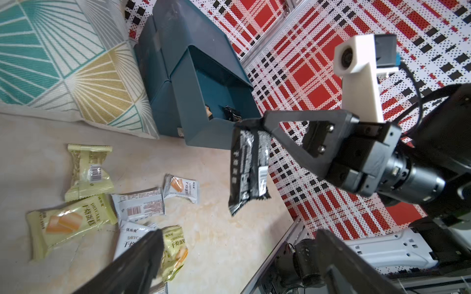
Q1. Gripper needs to face the black packet near 251,138. What's the shift across and up/down?
A1. Right 12 millimeters and up 24 millimeters

Q2. What's the remaining forward stroke to the yellow cookie packet near 175,250?
A2. 110 millimeters

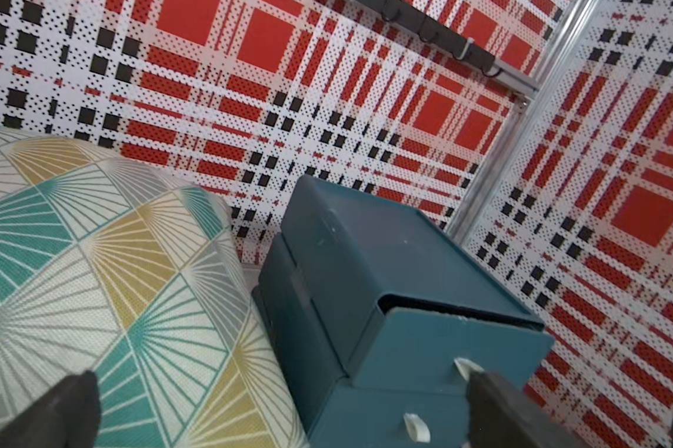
Q3. What's the remaining forward stroke to the patterned cushion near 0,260?
A3. 143 millimeters

